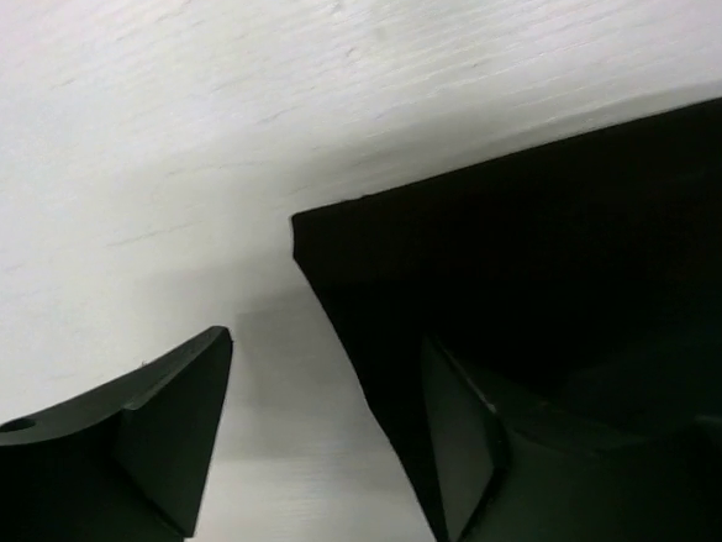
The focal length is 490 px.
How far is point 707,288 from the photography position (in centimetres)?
12.4

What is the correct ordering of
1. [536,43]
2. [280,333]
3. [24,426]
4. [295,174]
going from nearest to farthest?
1. [24,426]
2. [536,43]
3. [295,174]
4. [280,333]

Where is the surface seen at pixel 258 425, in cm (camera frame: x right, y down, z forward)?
(-3.7, 5.6, 17.3)

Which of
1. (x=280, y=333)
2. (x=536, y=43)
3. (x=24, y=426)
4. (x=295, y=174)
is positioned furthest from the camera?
(x=280, y=333)

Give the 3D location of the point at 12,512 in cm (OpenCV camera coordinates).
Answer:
(-4.2, 2.9, 5.5)

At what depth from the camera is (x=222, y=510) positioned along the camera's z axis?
7.81 inches

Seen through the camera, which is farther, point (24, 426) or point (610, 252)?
point (610, 252)

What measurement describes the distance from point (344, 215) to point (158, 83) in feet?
0.20

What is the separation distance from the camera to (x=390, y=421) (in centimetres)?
16.3

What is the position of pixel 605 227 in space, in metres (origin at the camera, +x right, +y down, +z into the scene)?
(0.061, -0.011, 0.123)

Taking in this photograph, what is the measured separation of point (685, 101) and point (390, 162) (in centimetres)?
6.8

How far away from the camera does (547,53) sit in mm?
111

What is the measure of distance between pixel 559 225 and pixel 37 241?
158 mm

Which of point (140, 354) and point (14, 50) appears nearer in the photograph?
point (14, 50)

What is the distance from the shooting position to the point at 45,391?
0.18m

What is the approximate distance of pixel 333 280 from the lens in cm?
14.3

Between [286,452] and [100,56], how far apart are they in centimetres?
14.1

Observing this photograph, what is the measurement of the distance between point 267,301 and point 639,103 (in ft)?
0.36

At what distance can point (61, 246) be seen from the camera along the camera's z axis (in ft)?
0.50

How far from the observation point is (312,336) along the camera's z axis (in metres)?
0.15

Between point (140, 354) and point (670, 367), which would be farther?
point (140, 354)

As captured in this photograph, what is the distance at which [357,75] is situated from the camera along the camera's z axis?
0.12 meters

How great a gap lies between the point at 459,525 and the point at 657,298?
7.7 centimetres
